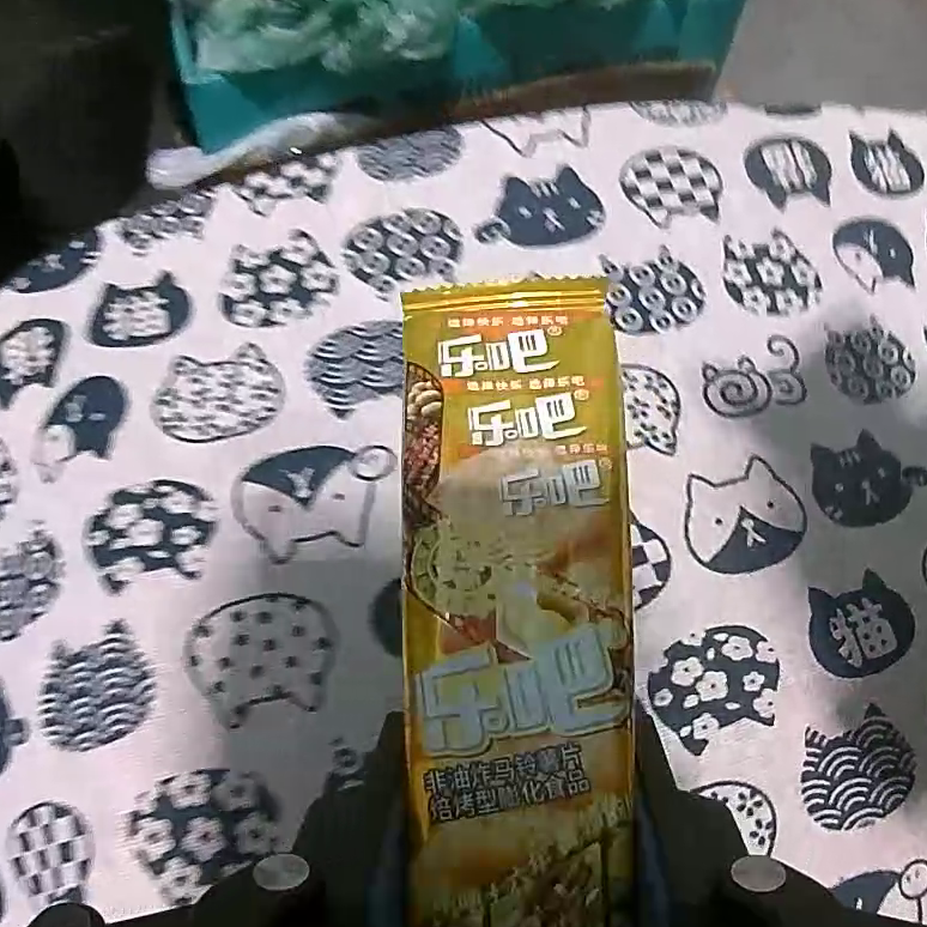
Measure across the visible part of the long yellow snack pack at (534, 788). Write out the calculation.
Physical size ≈ 3.2 cm
Edge pixels: (405, 795), (633, 784)
Size in the image = sqrt((633 - 405)^2 + (795 - 784)^2) = 228 px
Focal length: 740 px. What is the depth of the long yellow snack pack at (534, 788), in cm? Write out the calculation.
Distance from the camera = focal length * physical size / size in the image = 740 * 3.2 / 228 = 10.4 cm
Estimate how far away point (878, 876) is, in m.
0.18
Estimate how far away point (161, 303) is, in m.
0.23
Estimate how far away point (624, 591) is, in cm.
11.0
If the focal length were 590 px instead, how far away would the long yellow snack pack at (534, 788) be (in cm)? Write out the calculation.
Distance from the camera = focal length * physical size / size in the image = 590 * 3.2 / 228 = 8.3 cm
